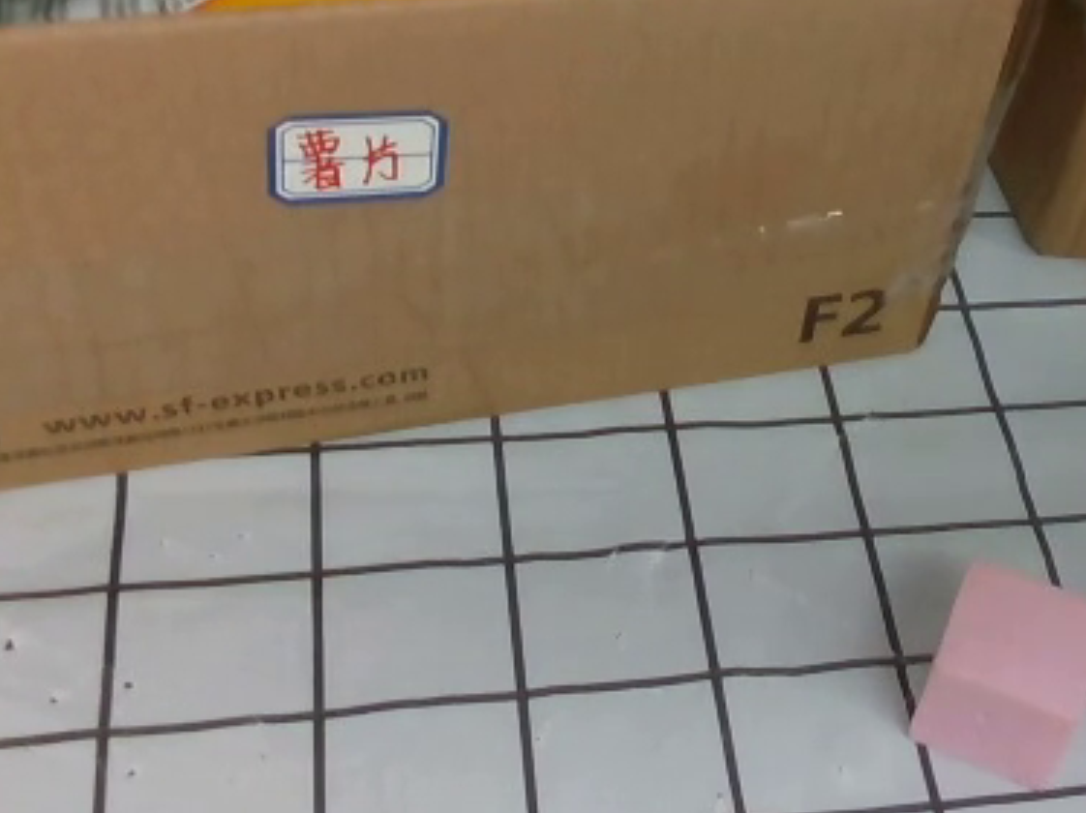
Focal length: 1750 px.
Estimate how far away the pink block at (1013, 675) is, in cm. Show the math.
Physical size ~ 4.6 cm
Opposite edges: (981, 766), (1047, 583)
Size in pixels = sqrt((1047 - 981)**2 + (766 - 583)**2) = 195 px
Depth = focal length * physical size / size in pixels = 1750 * 4.6 / 195 = 41.3 cm
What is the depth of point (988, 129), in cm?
44.5
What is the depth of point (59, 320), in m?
0.40
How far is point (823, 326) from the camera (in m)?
0.49
